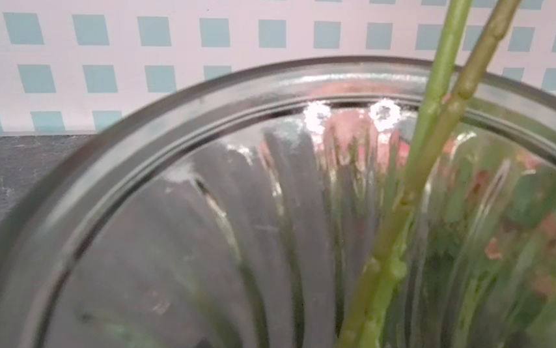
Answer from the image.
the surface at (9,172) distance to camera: 442 mm
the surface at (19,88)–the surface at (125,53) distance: 115 mm
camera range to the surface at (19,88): 507 mm
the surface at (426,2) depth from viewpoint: 456 mm
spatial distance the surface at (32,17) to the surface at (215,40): 174 mm
